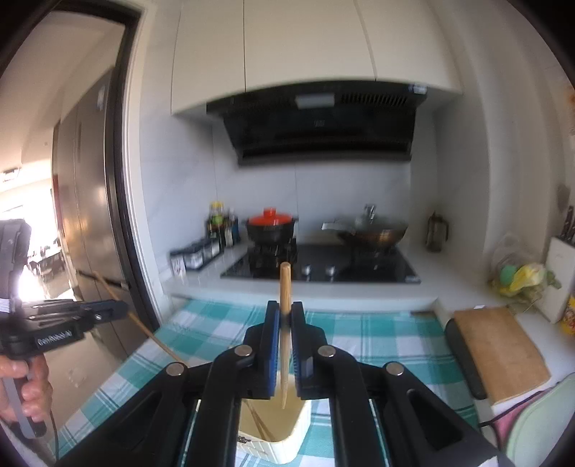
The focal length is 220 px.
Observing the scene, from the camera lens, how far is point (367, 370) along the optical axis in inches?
2.74

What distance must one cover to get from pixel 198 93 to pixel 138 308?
1001mm

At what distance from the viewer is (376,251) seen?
81.2 centimetres

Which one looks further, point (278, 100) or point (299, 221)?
point (299, 221)

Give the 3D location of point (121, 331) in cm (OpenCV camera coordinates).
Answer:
(-98.7, 50.7, 100.6)

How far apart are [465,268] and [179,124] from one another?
4.714 ft

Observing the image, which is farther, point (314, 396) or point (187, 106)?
point (187, 106)

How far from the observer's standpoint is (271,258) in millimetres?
941

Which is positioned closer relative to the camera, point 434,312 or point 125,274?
point 434,312

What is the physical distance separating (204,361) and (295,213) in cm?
89.4

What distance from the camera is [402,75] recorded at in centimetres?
53.7

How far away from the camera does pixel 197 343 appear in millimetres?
559

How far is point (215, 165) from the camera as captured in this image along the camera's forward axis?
1214 mm

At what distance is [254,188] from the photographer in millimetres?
1207

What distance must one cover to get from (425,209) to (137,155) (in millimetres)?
1366

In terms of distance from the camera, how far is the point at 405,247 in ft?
3.33

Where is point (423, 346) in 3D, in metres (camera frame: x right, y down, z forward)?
(0.370, 0.259, 0.457)

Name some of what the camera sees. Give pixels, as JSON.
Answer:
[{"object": "cream holder", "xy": [283, 427]}]
